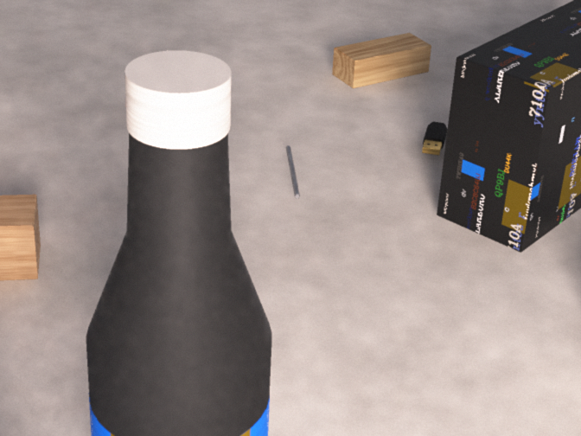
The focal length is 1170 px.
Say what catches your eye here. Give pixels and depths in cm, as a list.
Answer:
- bottle (179,271): 34.7 cm
- USB stick (434,138): 79.9 cm
- block (381,60): 88.4 cm

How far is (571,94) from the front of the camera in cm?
66.3

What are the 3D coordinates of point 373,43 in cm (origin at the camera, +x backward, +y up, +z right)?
(-90.1, 13.5, 6.5)

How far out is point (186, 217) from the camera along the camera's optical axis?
0.340m

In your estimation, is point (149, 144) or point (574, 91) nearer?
point (149, 144)

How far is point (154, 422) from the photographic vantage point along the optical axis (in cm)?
36.1

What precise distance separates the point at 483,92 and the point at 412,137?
153 millimetres

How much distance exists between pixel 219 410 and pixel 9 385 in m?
0.237

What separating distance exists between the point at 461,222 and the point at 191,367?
0.387 metres

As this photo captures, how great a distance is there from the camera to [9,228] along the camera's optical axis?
62.8 centimetres

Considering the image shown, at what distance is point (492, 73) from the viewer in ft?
2.159

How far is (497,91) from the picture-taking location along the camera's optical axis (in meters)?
0.660

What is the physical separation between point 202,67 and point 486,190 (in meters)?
0.384

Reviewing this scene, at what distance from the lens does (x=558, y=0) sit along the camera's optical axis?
3.518 feet

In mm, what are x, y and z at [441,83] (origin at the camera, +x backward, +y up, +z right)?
(-899, 104, 117)

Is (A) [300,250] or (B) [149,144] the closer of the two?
(B) [149,144]

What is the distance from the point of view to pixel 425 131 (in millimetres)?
810
